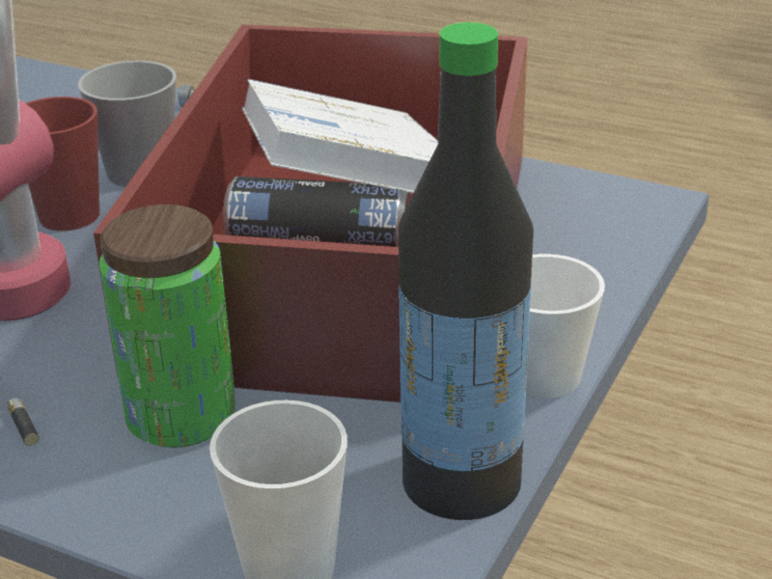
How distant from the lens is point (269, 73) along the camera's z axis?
1179mm

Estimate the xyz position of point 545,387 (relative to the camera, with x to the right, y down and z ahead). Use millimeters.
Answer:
(110, 67, 881)

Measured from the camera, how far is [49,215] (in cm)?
108.8

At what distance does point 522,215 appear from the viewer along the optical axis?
27.63 inches

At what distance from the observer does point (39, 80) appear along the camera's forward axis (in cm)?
136.9

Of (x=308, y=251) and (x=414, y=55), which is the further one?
(x=414, y=55)

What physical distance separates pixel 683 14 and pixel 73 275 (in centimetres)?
282.4

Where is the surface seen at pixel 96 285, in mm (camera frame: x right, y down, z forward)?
(-232, -3, 1023)

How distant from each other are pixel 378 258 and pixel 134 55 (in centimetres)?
269.7

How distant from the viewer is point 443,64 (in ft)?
2.158

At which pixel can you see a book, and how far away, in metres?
[338, 137], 0.914 metres

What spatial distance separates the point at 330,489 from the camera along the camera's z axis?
69.3 cm

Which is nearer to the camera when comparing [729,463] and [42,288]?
[42,288]

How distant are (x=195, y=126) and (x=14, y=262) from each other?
17.7cm

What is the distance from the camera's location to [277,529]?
0.692m

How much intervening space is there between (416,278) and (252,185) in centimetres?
27.0

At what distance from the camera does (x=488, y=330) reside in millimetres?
712

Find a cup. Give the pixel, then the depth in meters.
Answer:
(71,166), 1.060 meters
